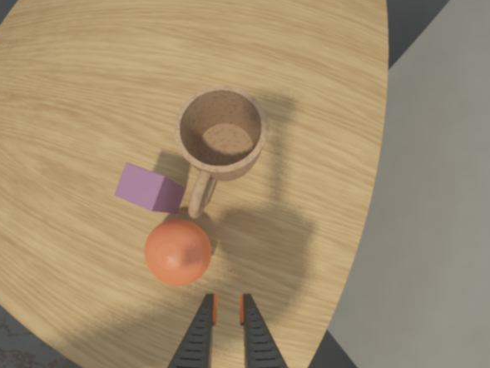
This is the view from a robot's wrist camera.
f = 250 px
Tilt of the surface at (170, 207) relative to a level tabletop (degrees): 90
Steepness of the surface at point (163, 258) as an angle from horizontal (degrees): 9
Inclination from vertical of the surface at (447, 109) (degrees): 0
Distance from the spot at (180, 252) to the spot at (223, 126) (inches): 6
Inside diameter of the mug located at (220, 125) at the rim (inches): 3
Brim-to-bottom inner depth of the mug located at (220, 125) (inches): 3
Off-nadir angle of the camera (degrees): 8
